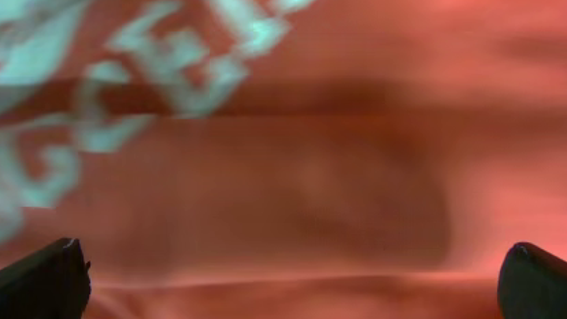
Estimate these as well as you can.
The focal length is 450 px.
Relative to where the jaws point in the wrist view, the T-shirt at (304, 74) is 1.5cm up.
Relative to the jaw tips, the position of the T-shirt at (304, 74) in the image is higher.
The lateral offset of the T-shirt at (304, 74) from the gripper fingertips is 0.4cm to the right.
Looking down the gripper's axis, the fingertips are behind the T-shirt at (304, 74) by 7.4cm.
